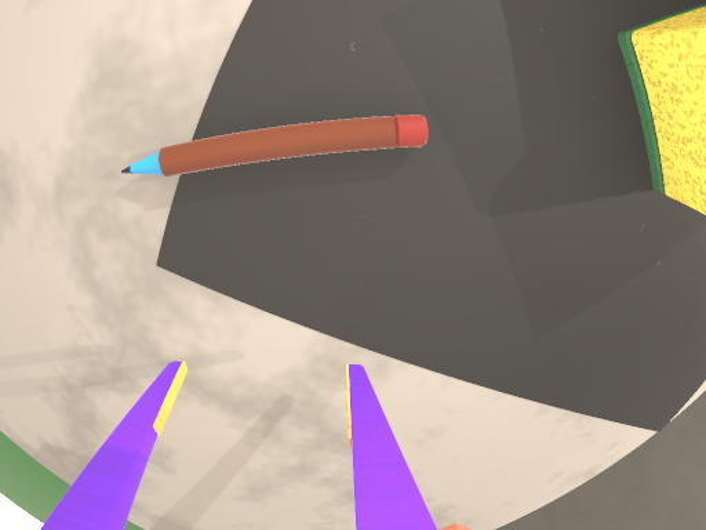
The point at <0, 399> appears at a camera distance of 5.7 inches.
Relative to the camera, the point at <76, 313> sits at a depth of 4.7 inches.
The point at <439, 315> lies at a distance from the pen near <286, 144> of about 3.0 inches.
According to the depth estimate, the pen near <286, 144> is 3.5 inches from the camera.
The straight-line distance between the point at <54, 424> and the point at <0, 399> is 1.9 inches.
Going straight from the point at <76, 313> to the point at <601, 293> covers 8.4 inches.
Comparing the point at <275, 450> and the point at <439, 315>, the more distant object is the point at <275, 450>.
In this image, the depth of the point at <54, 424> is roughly 6.0 inches.
